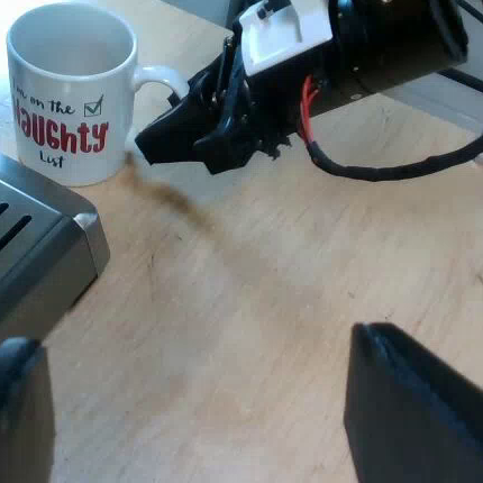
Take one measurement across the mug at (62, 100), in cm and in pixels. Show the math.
Actual span ≈ 11.7 cm
Edge pixels: (17, 152), (129, 24)
Apparent span = √((129 − 17)² + (152 − 24)²) = 170 px
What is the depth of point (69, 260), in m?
0.373
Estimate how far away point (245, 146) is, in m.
0.354
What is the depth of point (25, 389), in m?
0.102
